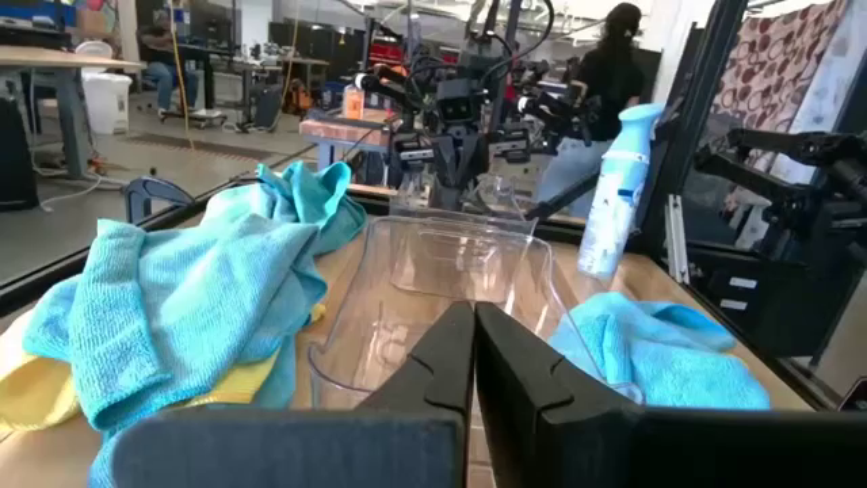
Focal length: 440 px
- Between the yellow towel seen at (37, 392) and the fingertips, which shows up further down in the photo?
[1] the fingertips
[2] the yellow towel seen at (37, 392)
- [2] the yellow towel seen at (37, 392)
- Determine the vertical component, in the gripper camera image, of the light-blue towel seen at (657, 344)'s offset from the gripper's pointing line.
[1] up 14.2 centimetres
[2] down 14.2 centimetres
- [2] down 14.2 centimetres
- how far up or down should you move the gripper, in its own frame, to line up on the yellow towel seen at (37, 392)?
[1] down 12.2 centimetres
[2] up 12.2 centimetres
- [1] down 12.2 centimetres
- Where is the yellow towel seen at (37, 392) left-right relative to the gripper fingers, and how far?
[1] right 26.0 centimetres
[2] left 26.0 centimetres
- [2] left 26.0 centimetres
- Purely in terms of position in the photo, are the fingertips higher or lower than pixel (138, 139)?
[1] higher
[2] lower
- [2] lower
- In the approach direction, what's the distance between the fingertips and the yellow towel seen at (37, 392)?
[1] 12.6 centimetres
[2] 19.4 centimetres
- [1] 12.6 centimetres
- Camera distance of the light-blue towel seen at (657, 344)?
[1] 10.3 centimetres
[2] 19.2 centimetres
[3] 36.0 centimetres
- [3] 36.0 centimetres
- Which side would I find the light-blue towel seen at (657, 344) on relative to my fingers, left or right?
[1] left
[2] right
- [2] right
